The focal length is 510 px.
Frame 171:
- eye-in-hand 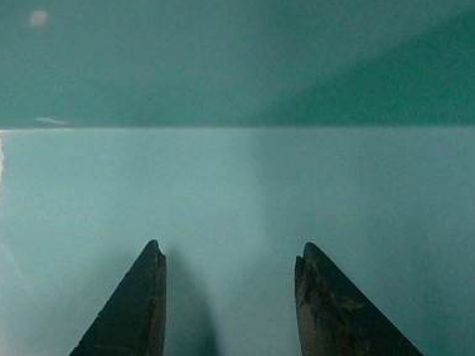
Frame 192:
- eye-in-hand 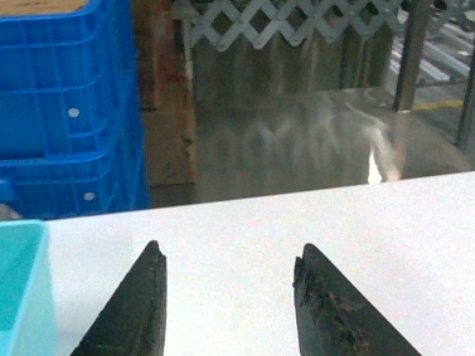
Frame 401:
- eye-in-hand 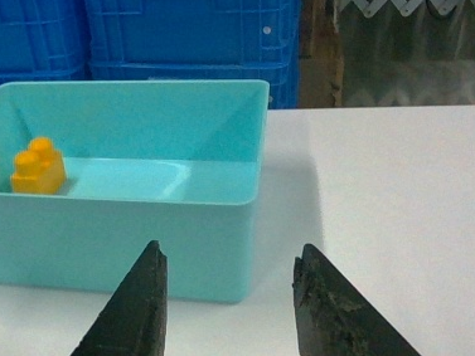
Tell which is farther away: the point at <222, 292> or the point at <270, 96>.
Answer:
the point at <270, 96>
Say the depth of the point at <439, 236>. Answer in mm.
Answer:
~474 mm
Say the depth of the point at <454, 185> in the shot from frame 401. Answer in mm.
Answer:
~543 mm
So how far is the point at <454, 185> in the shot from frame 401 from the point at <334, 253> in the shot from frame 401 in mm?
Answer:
~174 mm
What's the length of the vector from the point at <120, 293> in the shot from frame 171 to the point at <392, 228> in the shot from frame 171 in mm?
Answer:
~63 mm
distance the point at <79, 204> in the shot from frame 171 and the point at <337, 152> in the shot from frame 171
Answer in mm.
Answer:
~60 mm
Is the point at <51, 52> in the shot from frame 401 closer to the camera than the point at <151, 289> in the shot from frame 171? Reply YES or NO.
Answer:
NO
